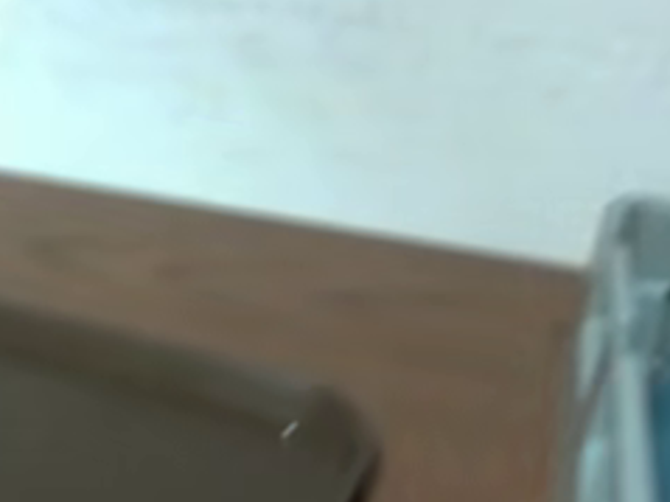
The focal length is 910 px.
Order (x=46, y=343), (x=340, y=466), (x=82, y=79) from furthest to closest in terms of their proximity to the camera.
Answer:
(x=82, y=79) → (x=46, y=343) → (x=340, y=466)

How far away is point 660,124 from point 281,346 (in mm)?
268

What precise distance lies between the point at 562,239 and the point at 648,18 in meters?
0.143

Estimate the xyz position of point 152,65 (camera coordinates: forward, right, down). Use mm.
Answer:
(630, -123, -124)

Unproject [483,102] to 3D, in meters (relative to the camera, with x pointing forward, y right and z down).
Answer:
(0.583, 0.093, -0.092)

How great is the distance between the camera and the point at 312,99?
2.001ft

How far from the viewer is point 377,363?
478mm

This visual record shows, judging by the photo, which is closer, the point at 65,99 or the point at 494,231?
the point at 494,231

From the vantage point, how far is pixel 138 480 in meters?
0.370

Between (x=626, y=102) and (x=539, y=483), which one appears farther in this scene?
(x=626, y=102)

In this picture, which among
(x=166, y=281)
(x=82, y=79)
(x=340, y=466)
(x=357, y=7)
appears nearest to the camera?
(x=340, y=466)

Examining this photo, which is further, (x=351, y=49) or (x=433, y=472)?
(x=351, y=49)

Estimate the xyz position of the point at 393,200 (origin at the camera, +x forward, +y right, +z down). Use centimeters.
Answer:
(62.1, 3.9, -3.3)

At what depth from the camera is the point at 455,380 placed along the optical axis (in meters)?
0.470

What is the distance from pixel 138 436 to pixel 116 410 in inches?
0.91

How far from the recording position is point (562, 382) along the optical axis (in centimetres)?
47.5

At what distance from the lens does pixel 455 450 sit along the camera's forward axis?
41.5 centimetres

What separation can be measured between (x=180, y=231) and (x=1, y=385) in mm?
210

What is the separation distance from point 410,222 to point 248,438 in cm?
25.8

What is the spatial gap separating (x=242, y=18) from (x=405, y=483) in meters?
0.341

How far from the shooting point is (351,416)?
16.42 inches

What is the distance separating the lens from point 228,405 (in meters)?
0.425

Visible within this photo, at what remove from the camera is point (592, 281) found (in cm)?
41.3
